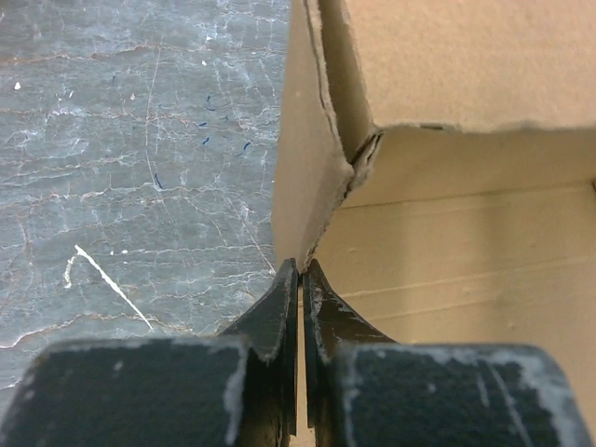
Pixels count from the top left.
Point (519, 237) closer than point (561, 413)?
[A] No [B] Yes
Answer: [A] No
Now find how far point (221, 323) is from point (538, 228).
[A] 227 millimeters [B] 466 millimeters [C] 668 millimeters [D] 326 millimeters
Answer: [A] 227 millimeters
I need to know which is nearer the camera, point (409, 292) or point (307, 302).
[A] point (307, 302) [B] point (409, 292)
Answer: [A] point (307, 302)
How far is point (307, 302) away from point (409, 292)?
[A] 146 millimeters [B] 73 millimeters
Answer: [A] 146 millimeters
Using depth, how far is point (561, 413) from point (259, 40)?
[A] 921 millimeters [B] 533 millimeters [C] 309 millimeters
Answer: [C] 309 millimeters
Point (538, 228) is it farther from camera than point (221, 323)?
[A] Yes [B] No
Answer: [A] Yes
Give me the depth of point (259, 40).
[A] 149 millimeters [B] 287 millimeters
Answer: [B] 287 millimeters
